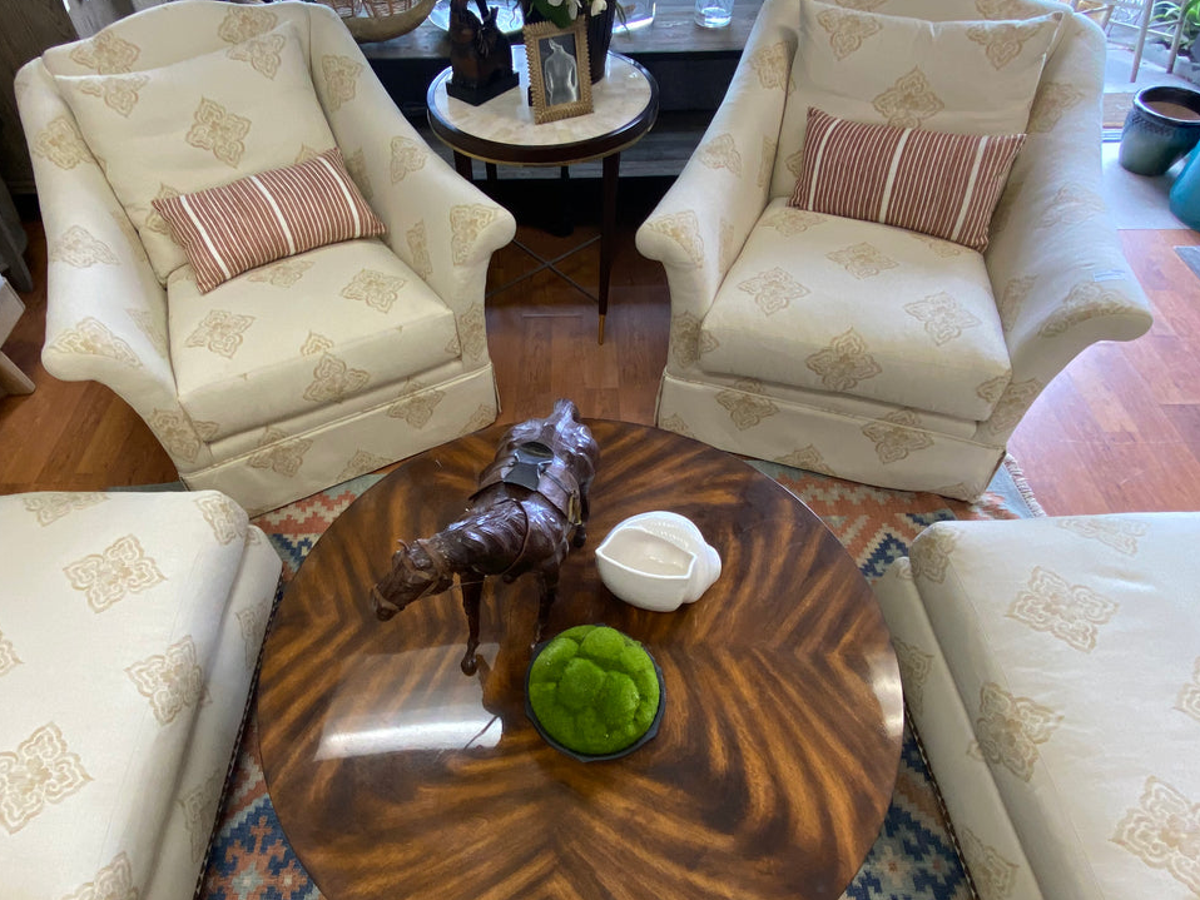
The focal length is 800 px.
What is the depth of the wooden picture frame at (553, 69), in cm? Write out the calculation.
Endpoints: (548, 21), (557, 120)
Real size ≈ 23.0 cm
Size in the image = √((557 − 548)² + (120 − 21)²) = 99 px
Depth = focal length × real size ÷ size in the image = 800 × 23.0 ÷ 99 = 185.9 cm
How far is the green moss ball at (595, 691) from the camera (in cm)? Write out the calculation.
Endpoints: (526, 691), (663, 691)
Real size ≈ 17.8 cm
Size in the image = 663 − 526 = 137 px
Depth = focal length × real size ÷ size in the image = 800 × 17.8 ÷ 137 = 103.9 cm
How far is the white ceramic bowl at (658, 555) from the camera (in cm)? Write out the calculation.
Endpoints: (597, 560), (721, 560)
Real size ≈ 18.4 cm
Size in the image = 721 − 597 = 124 px
Depth = focal length × real size ÷ size in the image = 800 × 18.4 ÷ 124 = 118.7 cm
